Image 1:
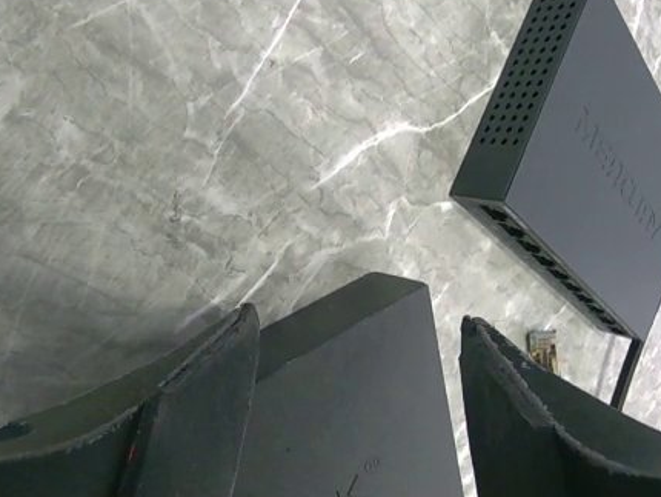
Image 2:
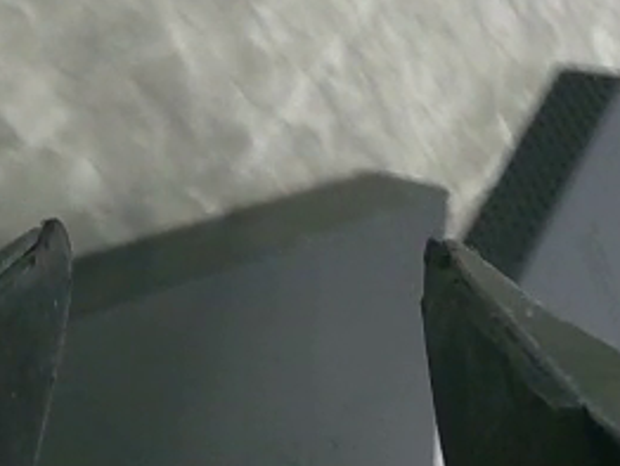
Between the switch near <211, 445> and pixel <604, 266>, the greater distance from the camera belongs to pixel <604, 266>.
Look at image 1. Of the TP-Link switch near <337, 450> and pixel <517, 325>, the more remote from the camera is pixel <517, 325>.
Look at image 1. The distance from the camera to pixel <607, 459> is 0.061 m.
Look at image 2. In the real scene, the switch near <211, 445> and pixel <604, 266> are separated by 0.177 m, point to point.
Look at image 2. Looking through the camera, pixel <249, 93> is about 0.208 m away.
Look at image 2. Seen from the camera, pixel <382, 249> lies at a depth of 0.215 m.
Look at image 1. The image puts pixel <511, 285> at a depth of 0.258 m.
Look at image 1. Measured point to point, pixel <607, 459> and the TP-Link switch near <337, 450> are 0.116 m apart.
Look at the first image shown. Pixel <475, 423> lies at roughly 0.124 m from the camera.
